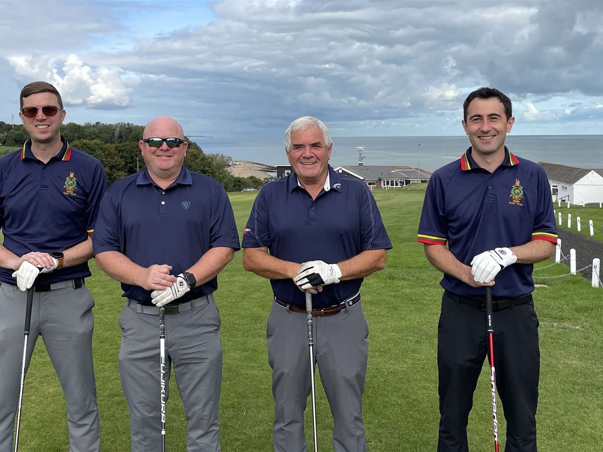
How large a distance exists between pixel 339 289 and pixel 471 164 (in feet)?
3.83

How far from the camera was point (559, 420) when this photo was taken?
4802 millimetres

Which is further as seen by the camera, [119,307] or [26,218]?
[119,307]

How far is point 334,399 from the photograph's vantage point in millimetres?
3755

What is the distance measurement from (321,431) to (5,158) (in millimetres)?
3100

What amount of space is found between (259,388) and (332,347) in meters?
2.06

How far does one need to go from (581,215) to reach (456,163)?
33.7 metres

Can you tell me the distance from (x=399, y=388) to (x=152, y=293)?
294cm

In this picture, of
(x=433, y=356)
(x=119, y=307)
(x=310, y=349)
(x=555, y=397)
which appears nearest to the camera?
(x=310, y=349)

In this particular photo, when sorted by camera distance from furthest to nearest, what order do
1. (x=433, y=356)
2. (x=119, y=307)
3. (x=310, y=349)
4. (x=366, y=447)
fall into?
(x=119, y=307)
(x=433, y=356)
(x=366, y=447)
(x=310, y=349)

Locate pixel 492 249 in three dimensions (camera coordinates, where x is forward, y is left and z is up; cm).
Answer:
(372, -119, -15)

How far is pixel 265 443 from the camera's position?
447 cm

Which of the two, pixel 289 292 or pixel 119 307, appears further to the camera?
pixel 119 307

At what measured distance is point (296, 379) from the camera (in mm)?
3742

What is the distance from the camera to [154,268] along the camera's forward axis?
3513 mm

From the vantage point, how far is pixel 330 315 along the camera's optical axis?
3.72 metres

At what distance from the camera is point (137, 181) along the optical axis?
3.76m

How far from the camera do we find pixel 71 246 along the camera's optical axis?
3.95 meters

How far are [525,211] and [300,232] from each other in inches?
55.5

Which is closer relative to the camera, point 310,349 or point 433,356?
point 310,349

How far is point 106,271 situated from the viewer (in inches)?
149

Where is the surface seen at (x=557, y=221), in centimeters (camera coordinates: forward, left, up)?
(3024, -1288, 20)

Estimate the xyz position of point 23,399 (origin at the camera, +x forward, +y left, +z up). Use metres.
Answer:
(5.22, 2.50, -1.57)
